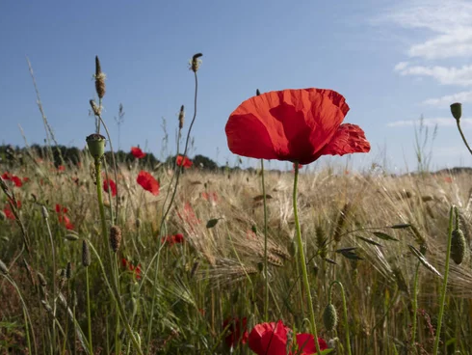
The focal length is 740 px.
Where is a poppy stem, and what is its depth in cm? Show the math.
Position in the image: (266, 248)
Endpoints: (262, 159), (266, 319)
Apparent size = √((266 - 262)² + (319 - 159)²) = 160 px
True size ≈ 11.4 cm
Depth = focal length · true size / apparent size = 740 · 11.4 / 160 = 52.7 cm
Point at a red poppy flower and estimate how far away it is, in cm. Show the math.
Position in the image: (293, 127)
Endpoints: (225, 125), (362, 131)
Apparent size = √((362 - 225)² + (131 - 125)²) = 137 px
True size ≈ 7.1 cm
Depth = focal length · true size / apparent size = 740 · 7.1 / 137 = 38.4 cm
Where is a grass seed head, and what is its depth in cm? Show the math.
Position in the image: (99, 79)
Endpoints: (97, 56), (101, 97)
Apparent size = √((101 - 97)² + (97 - 56)²) = 41 px
True size ≈ 2.6 cm
Depth = focal length · true size / apparent size = 740 · 2.6 / 41 = 46.9 cm
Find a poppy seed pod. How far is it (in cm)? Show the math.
Position in the image: (458, 246)
Endpoints: (458, 229), (458, 264)
Apparent size = 264 - 229 = 35 px
True size ≈ 1.9 cm
Depth = focal length · true size / apparent size = 740 · 1.9 / 35 = 40.2 cm
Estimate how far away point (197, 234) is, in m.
0.672
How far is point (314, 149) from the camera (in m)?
0.386
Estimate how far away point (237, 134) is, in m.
0.386
